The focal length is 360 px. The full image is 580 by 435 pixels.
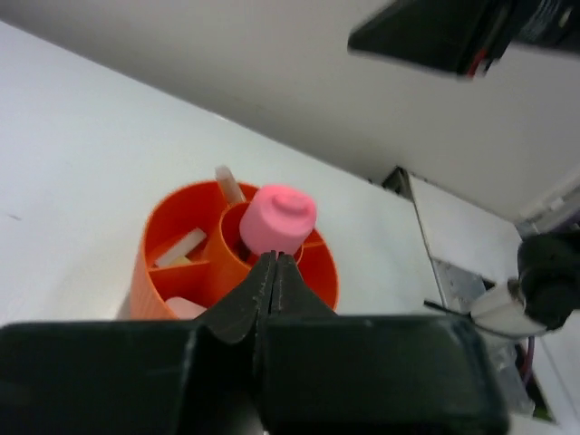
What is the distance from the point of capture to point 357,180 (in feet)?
1.905

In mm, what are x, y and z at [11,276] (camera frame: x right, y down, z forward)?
(-211, 44, 263)

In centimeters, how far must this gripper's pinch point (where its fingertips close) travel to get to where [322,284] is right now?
15.5

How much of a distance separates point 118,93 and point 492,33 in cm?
41.7

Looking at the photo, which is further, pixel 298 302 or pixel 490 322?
pixel 490 322

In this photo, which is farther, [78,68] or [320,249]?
[78,68]

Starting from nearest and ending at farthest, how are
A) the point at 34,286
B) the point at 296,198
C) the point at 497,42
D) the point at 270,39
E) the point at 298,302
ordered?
the point at 298,302, the point at 296,198, the point at 497,42, the point at 34,286, the point at 270,39

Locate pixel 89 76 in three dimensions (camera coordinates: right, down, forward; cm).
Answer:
(-25.8, -17.9, 44.4)

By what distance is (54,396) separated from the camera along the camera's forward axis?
0.097 ft

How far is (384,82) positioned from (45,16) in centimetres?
50.1

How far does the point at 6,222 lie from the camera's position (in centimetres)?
28.7

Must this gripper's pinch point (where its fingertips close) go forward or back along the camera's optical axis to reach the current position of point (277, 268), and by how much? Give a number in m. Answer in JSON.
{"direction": "back", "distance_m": 0.025}

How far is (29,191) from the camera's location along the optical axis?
31.2cm

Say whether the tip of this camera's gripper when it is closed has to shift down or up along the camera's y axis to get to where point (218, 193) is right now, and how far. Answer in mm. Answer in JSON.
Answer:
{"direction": "up", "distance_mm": 38}

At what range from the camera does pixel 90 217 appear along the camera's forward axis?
32.4cm

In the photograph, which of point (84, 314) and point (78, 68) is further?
point (78, 68)

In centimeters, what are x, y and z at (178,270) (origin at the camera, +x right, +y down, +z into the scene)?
(-7.4, 3.4, 22.8)

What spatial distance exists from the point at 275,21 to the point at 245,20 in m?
0.042

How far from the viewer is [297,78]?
545 mm

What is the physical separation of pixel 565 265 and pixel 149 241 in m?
0.392

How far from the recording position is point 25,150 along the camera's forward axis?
1.105ft

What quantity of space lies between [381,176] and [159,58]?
0.427 m

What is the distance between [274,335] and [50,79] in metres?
0.501

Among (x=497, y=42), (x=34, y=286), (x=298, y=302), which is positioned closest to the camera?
(x=298, y=302)

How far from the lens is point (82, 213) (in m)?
0.323

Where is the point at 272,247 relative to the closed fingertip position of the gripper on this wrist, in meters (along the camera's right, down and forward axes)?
(-0.006, 0.000, 0.069)

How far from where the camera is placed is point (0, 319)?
0.801 ft
